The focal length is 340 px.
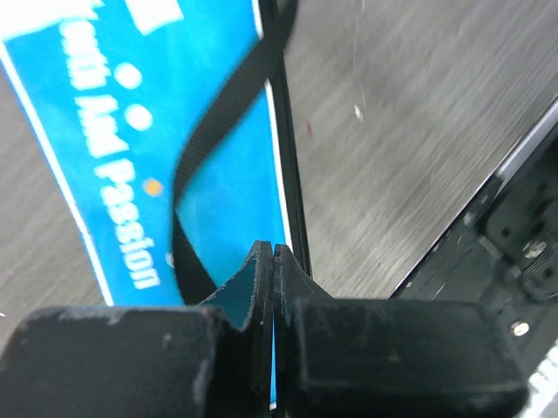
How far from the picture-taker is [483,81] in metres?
0.23

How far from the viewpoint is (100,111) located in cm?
18.1

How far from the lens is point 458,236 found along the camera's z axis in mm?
228

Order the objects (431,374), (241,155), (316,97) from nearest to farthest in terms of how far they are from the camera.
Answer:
(431,374), (241,155), (316,97)

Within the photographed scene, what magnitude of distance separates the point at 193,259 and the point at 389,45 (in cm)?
18.8

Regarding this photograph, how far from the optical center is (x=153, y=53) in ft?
0.60

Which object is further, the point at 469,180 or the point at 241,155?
the point at 469,180

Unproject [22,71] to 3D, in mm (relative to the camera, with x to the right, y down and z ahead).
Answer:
(-142, -77, 187)

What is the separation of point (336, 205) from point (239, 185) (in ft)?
0.23

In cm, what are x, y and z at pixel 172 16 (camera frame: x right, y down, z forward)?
(-5.9, -10.7, 18.6)

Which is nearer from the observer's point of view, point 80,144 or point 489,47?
point 80,144

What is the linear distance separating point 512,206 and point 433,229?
5.5 cm

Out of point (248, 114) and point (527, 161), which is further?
point (527, 161)

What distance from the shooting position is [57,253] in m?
0.20

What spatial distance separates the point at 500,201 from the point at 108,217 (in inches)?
9.57

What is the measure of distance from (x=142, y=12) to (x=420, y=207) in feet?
0.67

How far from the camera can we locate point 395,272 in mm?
224

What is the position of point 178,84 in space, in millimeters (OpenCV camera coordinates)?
(-54, -68, 182)

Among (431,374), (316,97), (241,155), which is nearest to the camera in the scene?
(431,374)

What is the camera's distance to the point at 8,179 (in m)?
0.20

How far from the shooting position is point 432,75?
0.760 feet

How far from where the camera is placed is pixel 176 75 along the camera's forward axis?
183 mm

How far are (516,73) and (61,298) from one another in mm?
334
